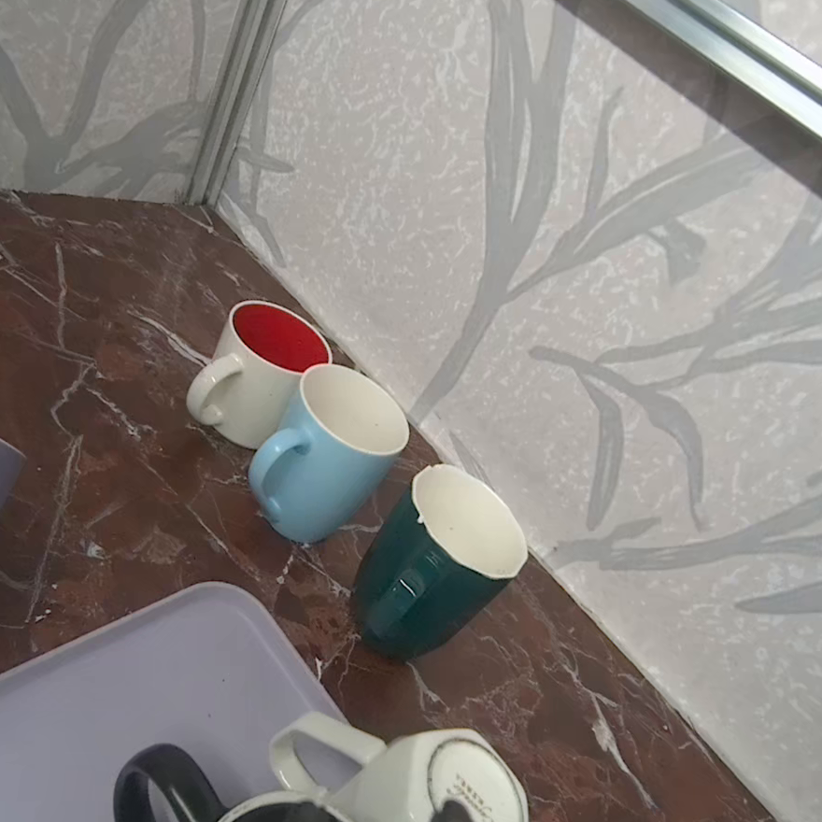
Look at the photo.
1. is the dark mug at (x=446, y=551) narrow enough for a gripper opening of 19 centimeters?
Yes
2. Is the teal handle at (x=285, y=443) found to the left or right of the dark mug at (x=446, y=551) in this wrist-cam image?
Left
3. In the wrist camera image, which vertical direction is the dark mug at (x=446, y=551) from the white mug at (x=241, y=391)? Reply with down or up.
Down
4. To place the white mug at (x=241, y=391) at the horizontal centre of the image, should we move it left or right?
Right
